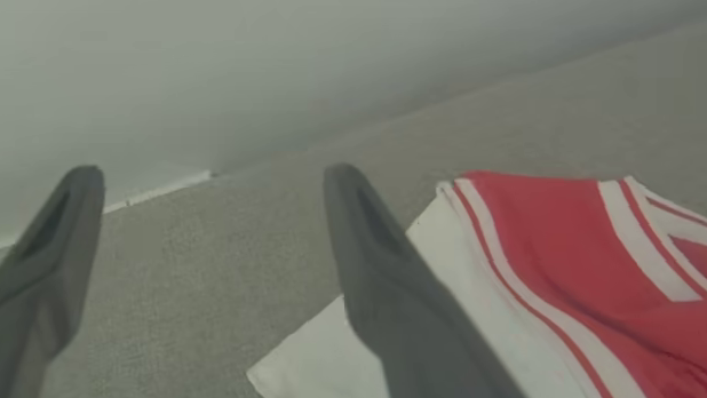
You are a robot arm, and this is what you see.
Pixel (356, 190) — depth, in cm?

9.9 cm

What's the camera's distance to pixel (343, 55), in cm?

47.9 cm

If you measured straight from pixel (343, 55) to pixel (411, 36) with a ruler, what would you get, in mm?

62 mm

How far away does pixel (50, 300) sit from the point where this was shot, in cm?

7.4 cm

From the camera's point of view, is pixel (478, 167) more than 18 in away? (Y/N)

N

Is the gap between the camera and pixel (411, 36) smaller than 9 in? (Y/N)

N

